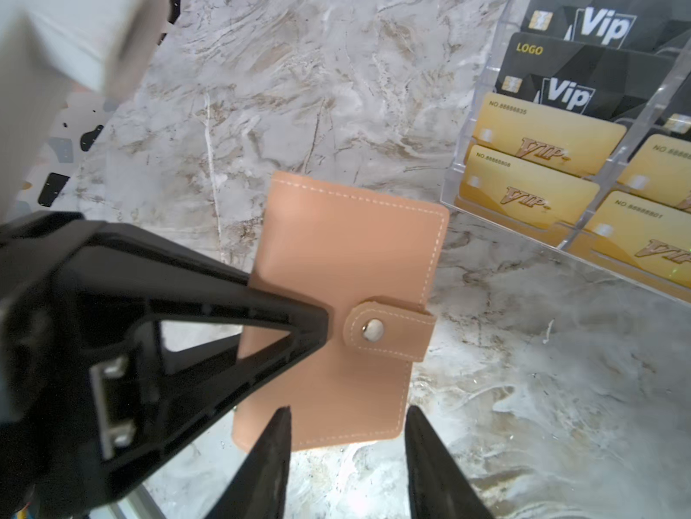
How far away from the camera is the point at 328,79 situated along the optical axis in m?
0.338

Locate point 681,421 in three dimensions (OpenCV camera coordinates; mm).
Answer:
(216, 97, 185)

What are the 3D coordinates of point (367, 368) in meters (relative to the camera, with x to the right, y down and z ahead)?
(0.010, 0.043, 0.125)

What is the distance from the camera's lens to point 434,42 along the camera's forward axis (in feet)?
1.015

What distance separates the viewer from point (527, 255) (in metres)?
0.234

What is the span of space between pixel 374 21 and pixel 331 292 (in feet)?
1.168

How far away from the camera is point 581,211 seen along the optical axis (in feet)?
0.663

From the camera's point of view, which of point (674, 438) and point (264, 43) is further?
point (264, 43)

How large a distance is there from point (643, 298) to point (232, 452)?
1.141 ft

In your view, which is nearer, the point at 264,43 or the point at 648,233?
the point at 648,233

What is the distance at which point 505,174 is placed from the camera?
8.58 inches

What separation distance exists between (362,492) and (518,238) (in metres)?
0.226

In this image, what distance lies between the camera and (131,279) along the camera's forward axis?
2.85 inches

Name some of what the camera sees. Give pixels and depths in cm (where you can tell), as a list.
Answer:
- clear stand (455, 193)
- tabletop (568, 382): 20.6 cm
- card holder (343, 251): 10.9 cm

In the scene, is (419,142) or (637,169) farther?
(419,142)

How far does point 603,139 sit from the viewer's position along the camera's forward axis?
0.181 meters

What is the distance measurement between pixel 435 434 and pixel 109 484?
0.088 m

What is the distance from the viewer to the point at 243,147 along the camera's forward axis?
350mm
